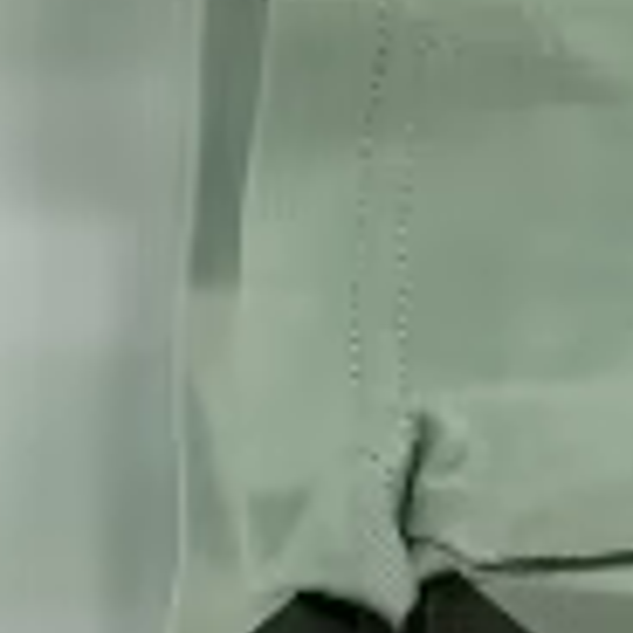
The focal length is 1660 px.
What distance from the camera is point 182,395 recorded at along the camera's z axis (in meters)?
0.24

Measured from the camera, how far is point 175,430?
9.71 inches

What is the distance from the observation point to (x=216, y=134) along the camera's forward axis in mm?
241

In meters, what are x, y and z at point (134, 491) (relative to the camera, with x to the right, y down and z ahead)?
(-0.027, 0.026, 0.248)

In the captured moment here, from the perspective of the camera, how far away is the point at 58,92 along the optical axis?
23.4 cm

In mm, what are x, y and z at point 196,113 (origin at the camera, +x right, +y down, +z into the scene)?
(-17, -29, 238)

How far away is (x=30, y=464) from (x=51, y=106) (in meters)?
0.05

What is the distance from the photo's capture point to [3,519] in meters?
0.24

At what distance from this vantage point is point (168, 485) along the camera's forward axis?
0.25 metres

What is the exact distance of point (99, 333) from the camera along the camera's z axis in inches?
9.50

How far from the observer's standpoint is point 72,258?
0.24 metres

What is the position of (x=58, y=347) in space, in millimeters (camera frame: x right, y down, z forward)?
(-37, 4, 240)

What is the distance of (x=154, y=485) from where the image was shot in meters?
0.25
